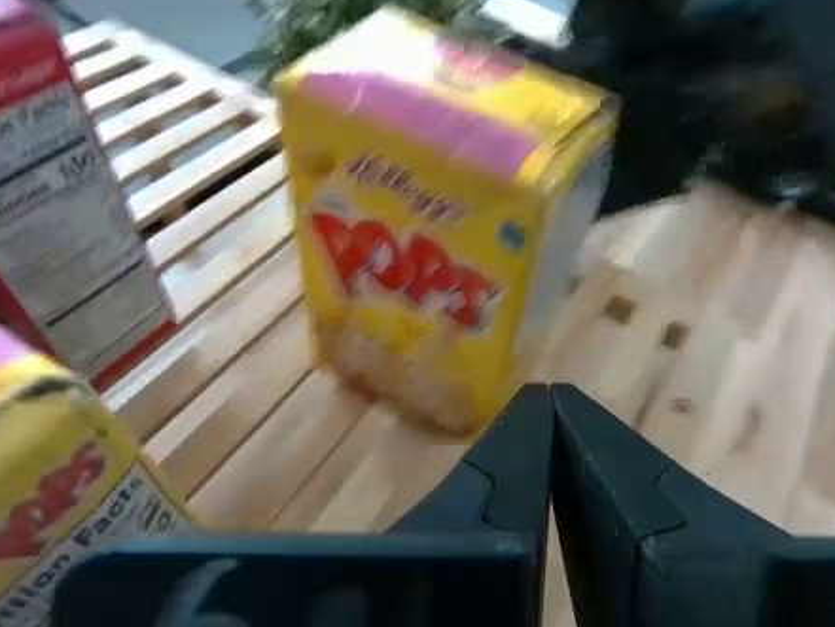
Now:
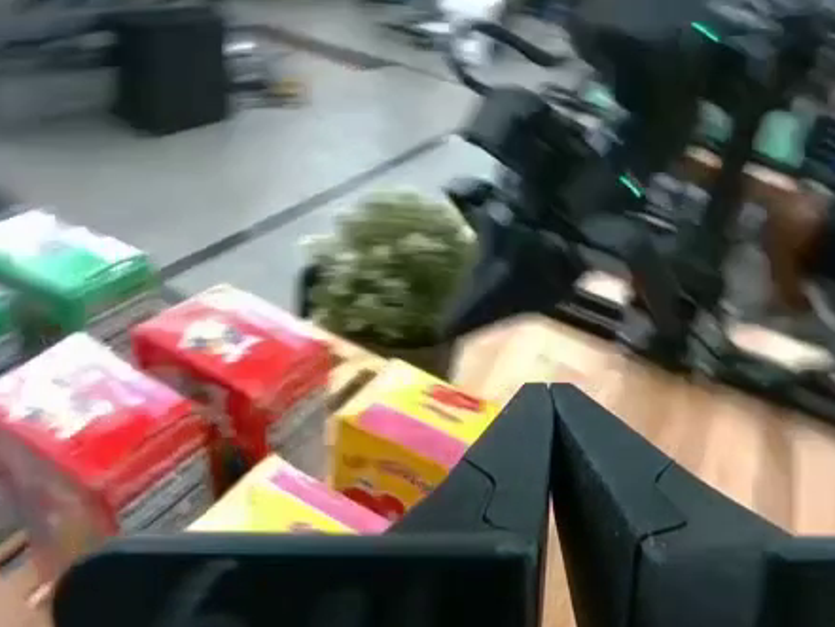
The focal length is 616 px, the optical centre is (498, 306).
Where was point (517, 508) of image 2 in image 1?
on the gripper
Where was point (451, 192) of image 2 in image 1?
out of view
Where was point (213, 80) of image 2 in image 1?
out of view
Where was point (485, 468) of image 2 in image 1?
on the gripper
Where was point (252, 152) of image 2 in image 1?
out of view
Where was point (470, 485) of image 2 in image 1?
on the gripper
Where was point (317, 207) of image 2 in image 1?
hidden
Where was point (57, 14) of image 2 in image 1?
out of view
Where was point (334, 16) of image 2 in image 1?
out of view
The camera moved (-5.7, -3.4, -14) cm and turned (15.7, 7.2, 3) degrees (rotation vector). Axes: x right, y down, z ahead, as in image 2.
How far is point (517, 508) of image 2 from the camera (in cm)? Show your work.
Same point in image 1: it moves with the camera, so can't triangulate
Estimated depth ≈ 6.2 cm
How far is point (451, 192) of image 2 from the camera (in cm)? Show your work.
Same point in image 1: out of view, so can't triangulate
Estimated depth ≈ 41.1 cm
